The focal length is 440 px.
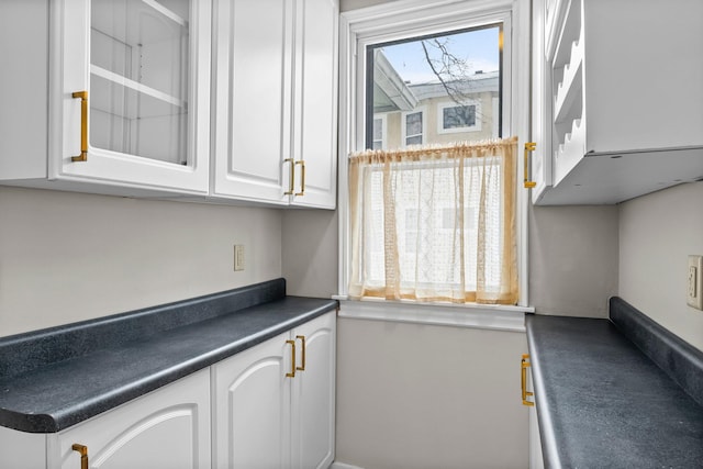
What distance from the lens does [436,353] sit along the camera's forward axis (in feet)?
6.76

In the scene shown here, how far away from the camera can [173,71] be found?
4.19 ft

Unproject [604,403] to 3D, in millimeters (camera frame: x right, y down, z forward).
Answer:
(562, 375, 971)

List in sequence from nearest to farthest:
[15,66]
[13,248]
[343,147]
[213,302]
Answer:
1. [15,66]
2. [13,248]
3. [213,302]
4. [343,147]

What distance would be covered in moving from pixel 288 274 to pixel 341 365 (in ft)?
1.83

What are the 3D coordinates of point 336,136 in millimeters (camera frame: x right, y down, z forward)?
(-75, -496, 2223)

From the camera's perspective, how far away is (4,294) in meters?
1.12

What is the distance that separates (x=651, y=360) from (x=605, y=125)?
102 centimetres

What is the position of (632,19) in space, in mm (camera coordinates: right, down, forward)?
(362, -277, 564)

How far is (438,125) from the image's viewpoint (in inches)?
85.0

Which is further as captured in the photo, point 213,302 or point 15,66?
point 213,302

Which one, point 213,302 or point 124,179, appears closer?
point 124,179

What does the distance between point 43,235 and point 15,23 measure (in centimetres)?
55

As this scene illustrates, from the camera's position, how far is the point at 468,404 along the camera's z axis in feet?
6.57

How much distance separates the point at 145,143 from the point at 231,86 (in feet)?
1.33

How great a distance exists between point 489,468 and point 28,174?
2041mm

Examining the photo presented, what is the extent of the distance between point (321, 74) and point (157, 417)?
5.20 feet

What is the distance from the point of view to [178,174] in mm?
1257

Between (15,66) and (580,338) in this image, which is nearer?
(15,66)

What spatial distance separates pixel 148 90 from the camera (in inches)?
47.6

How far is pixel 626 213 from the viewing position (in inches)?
66.4

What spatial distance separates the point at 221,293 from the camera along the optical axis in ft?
6.23

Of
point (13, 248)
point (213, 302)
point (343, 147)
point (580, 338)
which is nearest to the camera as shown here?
point (13, 248)
